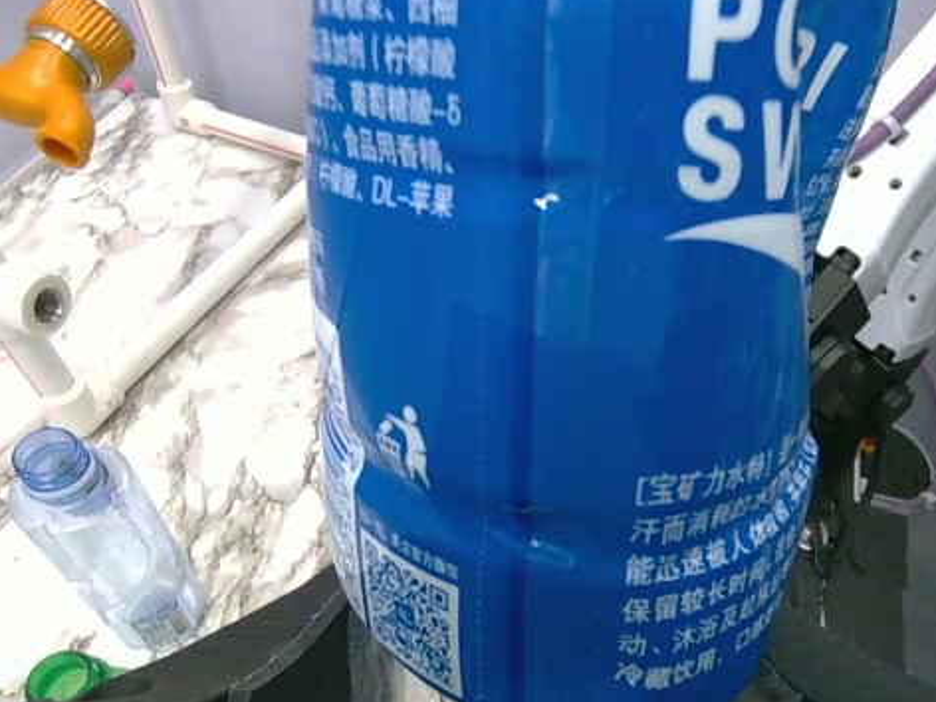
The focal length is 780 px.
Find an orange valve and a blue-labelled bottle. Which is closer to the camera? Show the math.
Orange valve: pixel (78, 48), depth ≈ 34.2 cm
Blue-labelled bottle: pixel (572, 455), depth ≈ 6.1 cm
Compare the depths: 6.1 < 34.2
Closer: blue-labelled bottle
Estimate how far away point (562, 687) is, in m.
0.071
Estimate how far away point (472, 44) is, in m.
0.052
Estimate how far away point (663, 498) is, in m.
0.063
